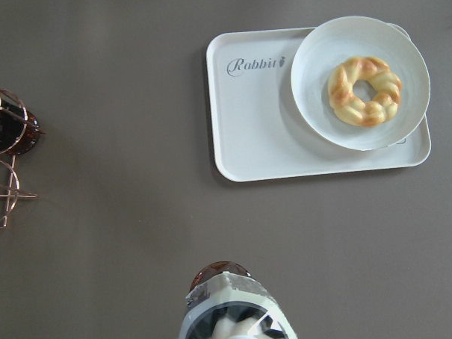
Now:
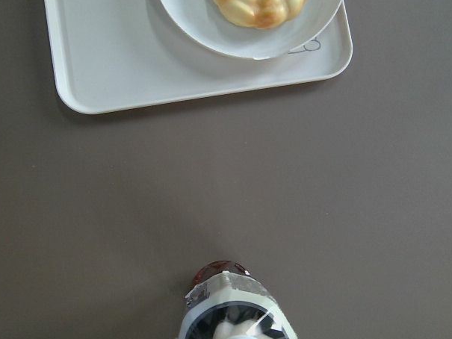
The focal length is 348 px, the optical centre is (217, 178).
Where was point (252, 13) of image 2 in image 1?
[361, 117]
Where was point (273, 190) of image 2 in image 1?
[368, 248]
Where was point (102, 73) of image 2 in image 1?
[245, 151]
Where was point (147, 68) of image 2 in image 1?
[278, 150]
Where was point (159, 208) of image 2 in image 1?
[282, 255]
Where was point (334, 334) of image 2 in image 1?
out of view
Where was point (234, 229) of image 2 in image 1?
[338, 276]
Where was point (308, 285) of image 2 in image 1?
[393, 324]
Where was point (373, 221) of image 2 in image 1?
[443, 278]
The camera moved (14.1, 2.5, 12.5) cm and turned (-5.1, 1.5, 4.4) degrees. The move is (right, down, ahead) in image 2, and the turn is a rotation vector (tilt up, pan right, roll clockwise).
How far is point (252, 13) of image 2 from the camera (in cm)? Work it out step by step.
In image 1: (361, 117)
Lens distortion: small
Without the rotation = (361, 117) rotated by (5.1, -1.5, -4.4) degrees = (347, 75)
Parallax in x = 347 - 252 = 95 px
Pixels from centre = 347 - 217 = 130 px
Depth = (focal length * move right - pixels from centre * move ahead) / parallax = (348 * 14.1 - 130 * 12.5) / 95 = (4906.8 - 1625) / 95 = 3281.8 / 95 = 34.5 cm
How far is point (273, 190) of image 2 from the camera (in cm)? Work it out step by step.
In image 1: (368, 248)
Lens distortion: small
Without the rotation = (368, 248) rotated by (5.1, -1.5, -4.4) degrees = (359, 205)
Parallax in x = 359 - 273 = 86 px
Pixels from centre = 359 - 217 = 142 px
Depth = (focal length * move right - pixels from centre * move ahead) / parallax = (348 * 14.1 - 142 * 12.5) / 86 = (4906.8 - 1775) / 86 = 3131.8 / 86 = 36.4 cm
